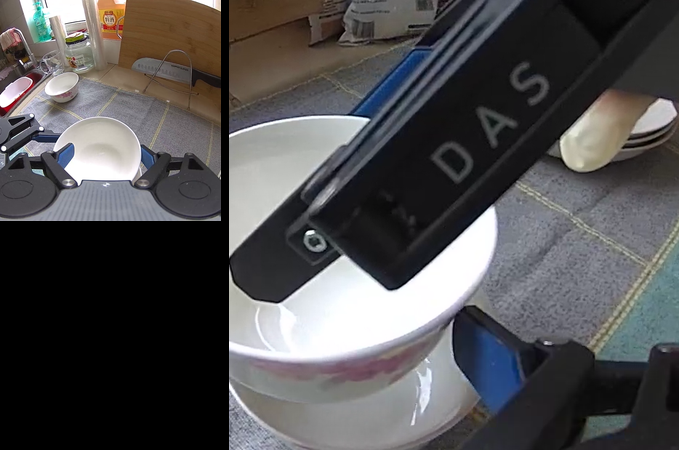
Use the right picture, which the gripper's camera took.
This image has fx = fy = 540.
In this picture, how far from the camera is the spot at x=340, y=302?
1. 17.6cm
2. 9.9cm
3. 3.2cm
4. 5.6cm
1
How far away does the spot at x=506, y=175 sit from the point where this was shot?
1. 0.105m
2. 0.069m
2
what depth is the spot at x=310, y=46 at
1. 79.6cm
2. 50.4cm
2
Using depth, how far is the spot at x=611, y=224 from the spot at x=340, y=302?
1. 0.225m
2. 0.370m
1
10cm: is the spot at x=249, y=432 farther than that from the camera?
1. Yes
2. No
1
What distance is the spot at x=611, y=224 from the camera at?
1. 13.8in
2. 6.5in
1
